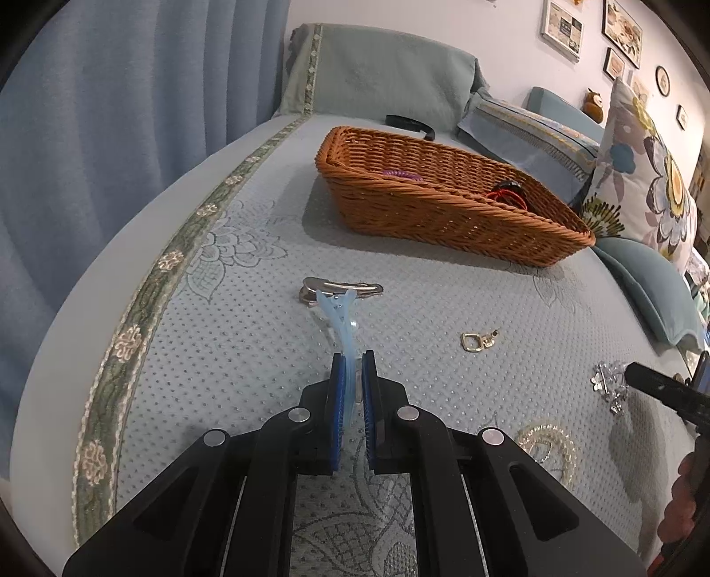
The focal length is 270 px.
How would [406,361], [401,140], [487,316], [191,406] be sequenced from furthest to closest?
[401,140], [487,316], [406,361], [191,406]

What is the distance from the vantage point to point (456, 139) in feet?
2.928

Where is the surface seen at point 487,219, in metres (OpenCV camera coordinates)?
(0.104, -0.058, 0.192)

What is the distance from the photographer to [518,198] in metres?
0.246

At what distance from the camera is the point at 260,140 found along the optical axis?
19.26 inches

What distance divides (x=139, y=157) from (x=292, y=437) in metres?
0.473

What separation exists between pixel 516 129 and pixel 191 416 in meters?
0.971

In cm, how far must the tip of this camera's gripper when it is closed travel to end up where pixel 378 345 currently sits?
3.0

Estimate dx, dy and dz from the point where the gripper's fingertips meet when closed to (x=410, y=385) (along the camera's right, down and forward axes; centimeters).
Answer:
(3.0, 1.5, 1.0)

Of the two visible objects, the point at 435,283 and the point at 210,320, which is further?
the point at 435,283

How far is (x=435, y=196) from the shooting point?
0.174 m

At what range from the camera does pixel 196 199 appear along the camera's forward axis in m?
0.272

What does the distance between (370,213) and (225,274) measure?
0.391 ft

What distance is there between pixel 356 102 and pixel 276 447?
3.784 feet

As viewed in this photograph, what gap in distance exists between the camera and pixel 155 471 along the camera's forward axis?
0.083 metres

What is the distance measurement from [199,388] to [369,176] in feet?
0.542

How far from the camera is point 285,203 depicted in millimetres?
265

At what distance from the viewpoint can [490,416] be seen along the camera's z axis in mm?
129

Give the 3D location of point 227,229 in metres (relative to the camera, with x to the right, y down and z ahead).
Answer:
(-0.116, -0.058, 0.226)

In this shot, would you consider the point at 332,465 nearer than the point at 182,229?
Yes

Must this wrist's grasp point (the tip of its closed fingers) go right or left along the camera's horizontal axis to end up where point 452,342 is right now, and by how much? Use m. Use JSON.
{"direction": "right", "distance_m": 0.062}

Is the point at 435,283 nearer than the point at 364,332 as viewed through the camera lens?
No

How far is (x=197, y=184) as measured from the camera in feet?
1.018

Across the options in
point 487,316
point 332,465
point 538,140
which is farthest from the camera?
point 538,140

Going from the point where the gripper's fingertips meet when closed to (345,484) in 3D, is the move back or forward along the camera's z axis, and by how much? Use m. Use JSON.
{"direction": "back", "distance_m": 0.031}

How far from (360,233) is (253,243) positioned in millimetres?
93

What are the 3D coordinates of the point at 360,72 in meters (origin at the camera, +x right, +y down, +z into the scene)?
(0.024, -0.883, 0.825)
